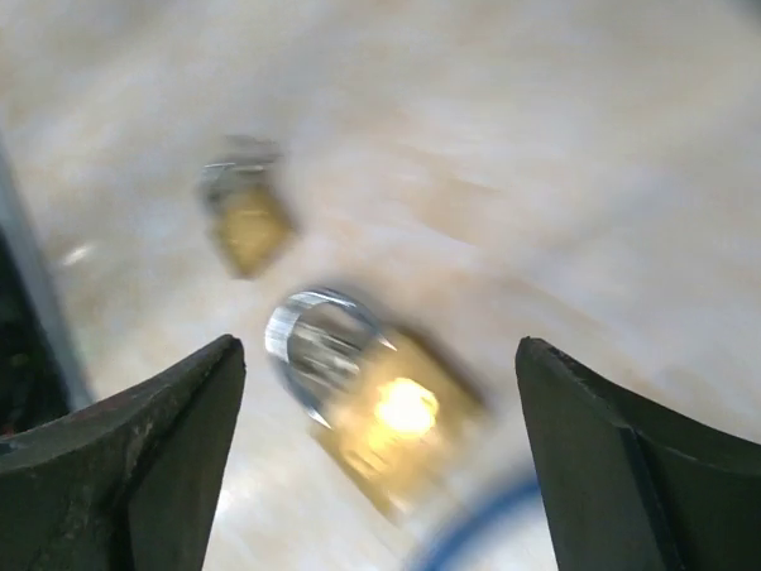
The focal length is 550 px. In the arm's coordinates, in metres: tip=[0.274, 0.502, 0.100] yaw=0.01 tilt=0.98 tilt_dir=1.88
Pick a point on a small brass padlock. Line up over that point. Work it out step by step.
Small brass padlock: at (252, 229)
Where the gripper would land: (467, 330)
Offset right in the image ≈ -0.102 m
Offset up in the image ≈ 0.045 m
Image right, in the arm's axes = (cos(yaw), sin(yaw)) = (cos(0.01), sin(0.01)) = (1.000, 0.010)
Image up, in the arm's axes = (-sin(yaw), cos(yaw)) = (-0.010, 1.000)
Move = offset right × image right + offset up × image up = -0.102 × (1.000, 0.010) + 0.045 × (-0.010, 1.000) = (-0.102, 0.044) m
Goal = tip + move = (0.274, 0.502) + (-0.102, 0.044) = (0.172, 0.546) m
Length of the move = √((-0.102)² + 0.044²) = 0.111 m
Lined up before moving (within 0.02 m)? 0.111 ≥ 0.02, so no
